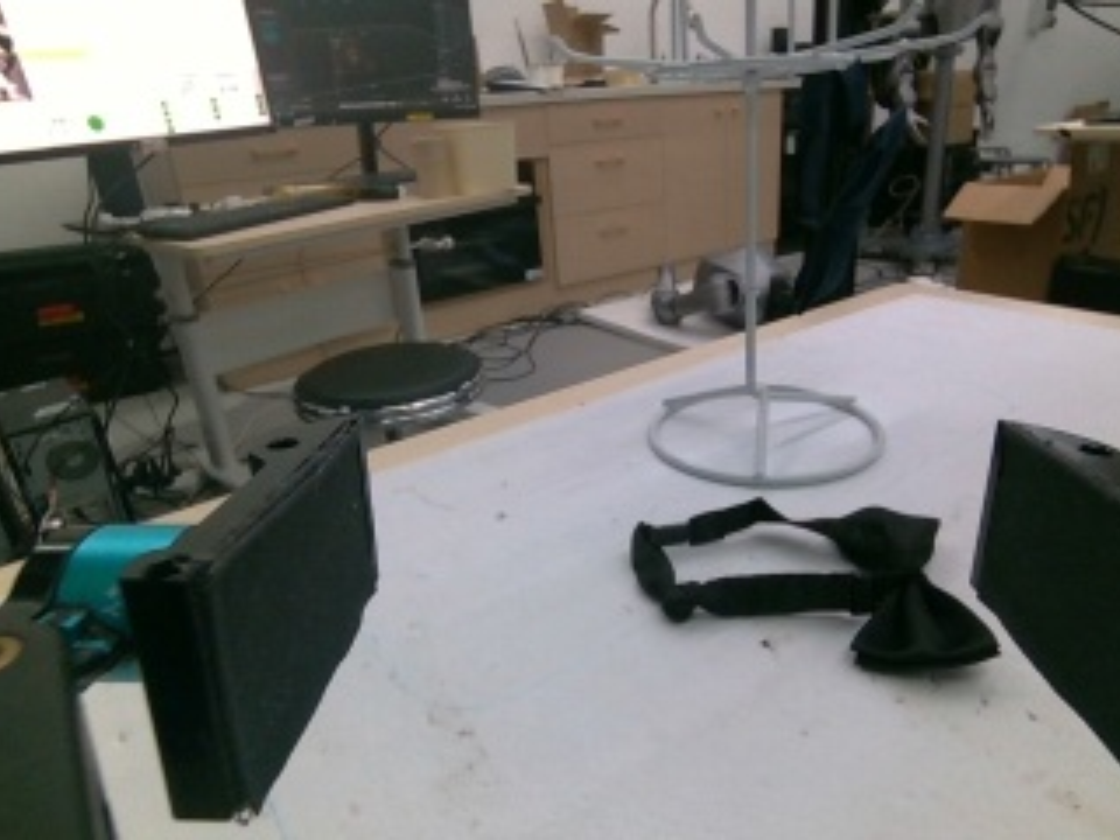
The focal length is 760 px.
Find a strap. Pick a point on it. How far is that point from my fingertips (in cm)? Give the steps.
Where the fingertips would meet: at (663, 470), depth ≈ 11.4 cm
Strap: at (922, 631), depth ≈ 27.0 cm
Ahead = object depth − fingertip depth = 27.0 − 11.4 = 15.6 cm
Right of the fingertips ≈ 10.5 cm
Down from the fingertips ≈ 6.8 cm
Straight-line distance = √(ahead² + right² + down²) = √(15.6² + 10.5² + 6.8²) = 20.0 cm
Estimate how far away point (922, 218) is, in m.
3.415
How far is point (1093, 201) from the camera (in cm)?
207.4
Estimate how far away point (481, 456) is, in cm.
45.1
